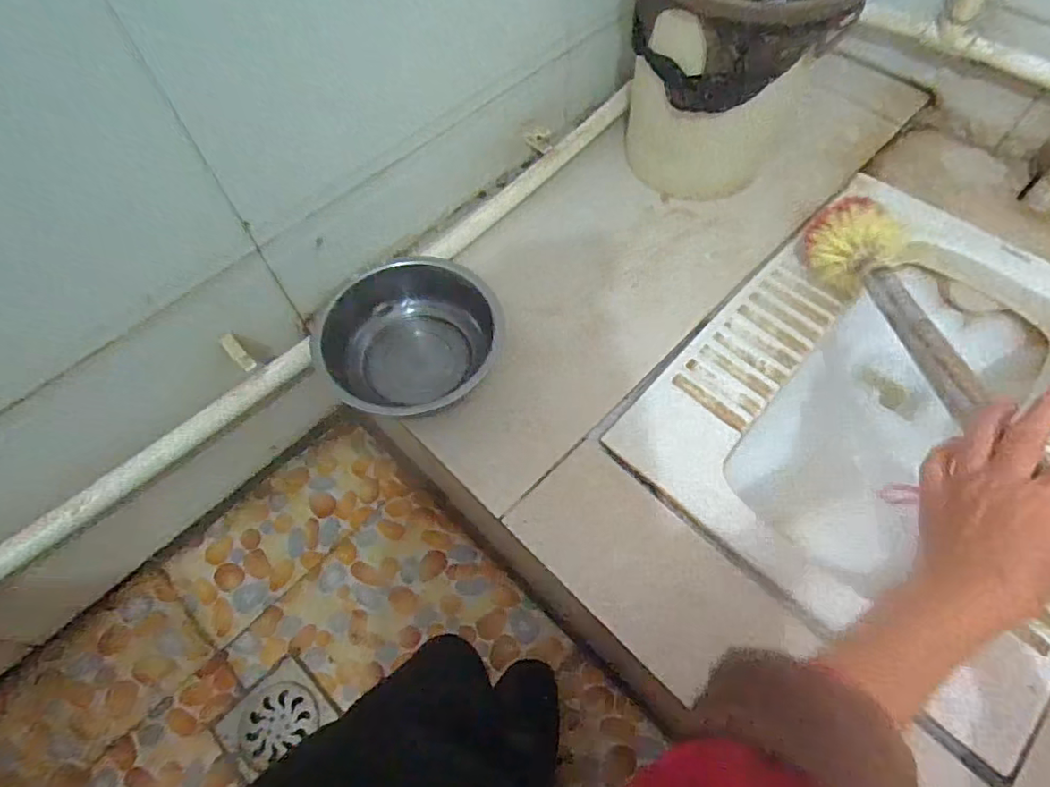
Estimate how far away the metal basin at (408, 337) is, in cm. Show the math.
Edges: (312, 336), (501, 336)
Physical size ~ 19.7 cm
Apparent size = 501 - 312 = 189 px
Focal length ~ 550 px
Distance from the camera = focal length * physical size / apparent size = 550 * 19.7 / 189 = 57.3 cm
